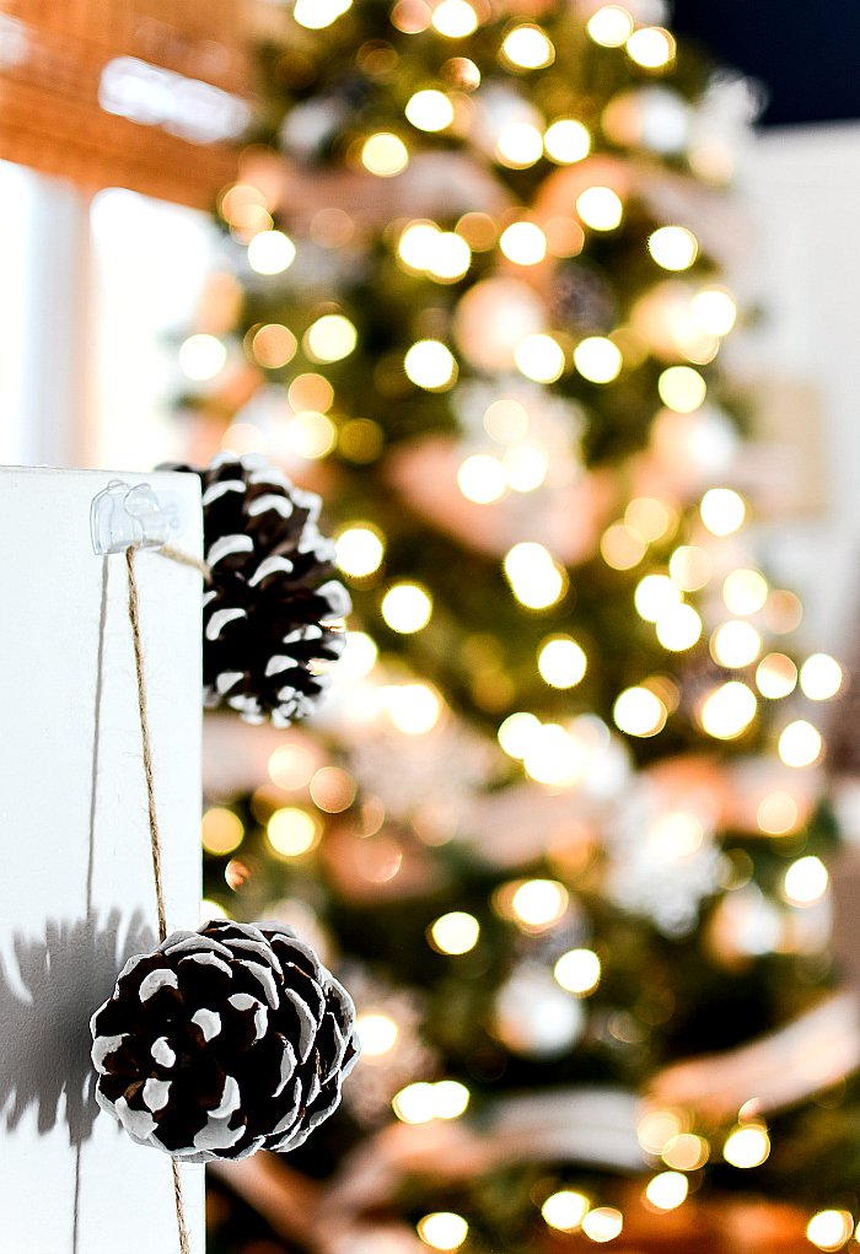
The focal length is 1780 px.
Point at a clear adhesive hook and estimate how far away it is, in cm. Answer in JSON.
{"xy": [134, 517], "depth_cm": 35.5}
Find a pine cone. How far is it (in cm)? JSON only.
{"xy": [265, 591], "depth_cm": 42.8}
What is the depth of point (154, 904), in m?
0.371
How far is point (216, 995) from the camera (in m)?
0.345
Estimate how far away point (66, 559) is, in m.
0.358
